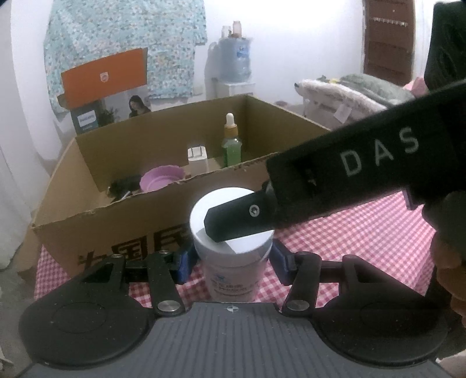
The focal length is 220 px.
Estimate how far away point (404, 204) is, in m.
0.279
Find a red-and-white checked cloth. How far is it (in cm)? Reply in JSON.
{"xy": [349, 247], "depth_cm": 22.8}
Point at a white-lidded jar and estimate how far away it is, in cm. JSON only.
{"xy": [233, 256], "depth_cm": 10.0}
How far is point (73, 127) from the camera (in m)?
1.353
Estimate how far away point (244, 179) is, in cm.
17.9
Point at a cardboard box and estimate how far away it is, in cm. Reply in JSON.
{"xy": [87, 230], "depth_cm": 13.8}
